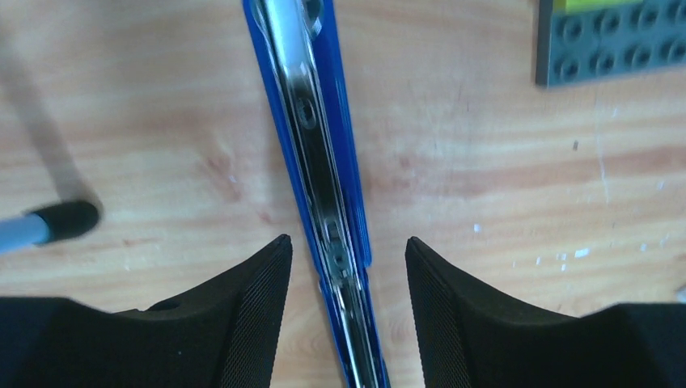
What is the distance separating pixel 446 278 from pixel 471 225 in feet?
0.357

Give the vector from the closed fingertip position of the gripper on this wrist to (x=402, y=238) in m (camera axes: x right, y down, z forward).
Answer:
(0.030, 0.005, 0.047)

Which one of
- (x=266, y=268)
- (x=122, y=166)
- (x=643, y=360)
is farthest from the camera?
(x=122, y=166)

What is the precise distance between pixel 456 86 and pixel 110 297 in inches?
8.73

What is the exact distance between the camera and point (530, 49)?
160 mm

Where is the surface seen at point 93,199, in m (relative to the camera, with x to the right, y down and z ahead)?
(-0.130, 0.001, 0.176)

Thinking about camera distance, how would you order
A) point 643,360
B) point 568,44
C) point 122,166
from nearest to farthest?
point 643,360 < point 568,44 < point 122,166

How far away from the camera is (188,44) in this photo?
0.494 ft

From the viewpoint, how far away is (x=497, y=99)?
0.168 meters

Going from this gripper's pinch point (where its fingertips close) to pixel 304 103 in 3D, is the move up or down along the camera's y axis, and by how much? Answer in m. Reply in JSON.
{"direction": "up", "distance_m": 0.055}

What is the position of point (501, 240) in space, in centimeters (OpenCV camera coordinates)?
(8.8, 2.5, 20.0)

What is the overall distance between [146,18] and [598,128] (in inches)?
8.62

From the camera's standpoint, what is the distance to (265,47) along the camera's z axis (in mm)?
130

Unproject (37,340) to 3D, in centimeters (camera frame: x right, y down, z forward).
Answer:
(-2.9, 1.3, 3.2)

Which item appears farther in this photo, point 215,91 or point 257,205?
point 257,205

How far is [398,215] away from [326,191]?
5.3 cm

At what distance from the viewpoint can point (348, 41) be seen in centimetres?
15.4

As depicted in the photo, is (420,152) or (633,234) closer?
(420,152)

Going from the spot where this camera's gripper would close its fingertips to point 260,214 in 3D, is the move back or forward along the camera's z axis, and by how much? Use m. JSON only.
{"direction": "forward", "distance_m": 0.036}

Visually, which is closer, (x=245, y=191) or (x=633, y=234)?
(x=245, y=191)

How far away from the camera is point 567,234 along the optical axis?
0.201 metres

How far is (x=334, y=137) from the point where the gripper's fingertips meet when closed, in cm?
4.7

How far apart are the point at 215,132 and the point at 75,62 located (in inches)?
2.53

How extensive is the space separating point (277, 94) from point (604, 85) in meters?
0.156

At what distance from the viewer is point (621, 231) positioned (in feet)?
0.665

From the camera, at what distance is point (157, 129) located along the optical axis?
164 mm

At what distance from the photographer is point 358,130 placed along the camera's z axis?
0.170m
